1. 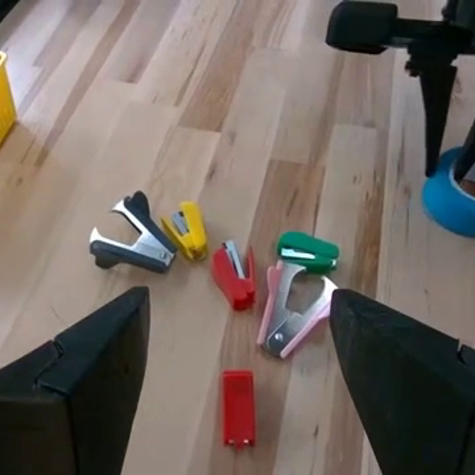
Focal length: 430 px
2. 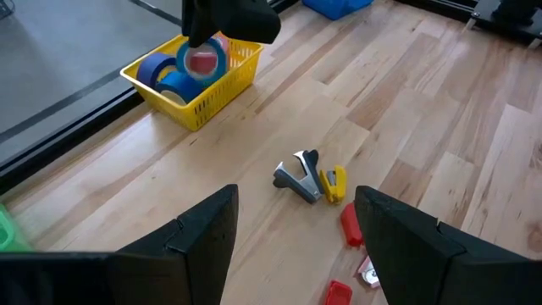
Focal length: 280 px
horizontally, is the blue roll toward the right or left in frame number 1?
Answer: Right.
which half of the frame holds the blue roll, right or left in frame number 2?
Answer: Left.
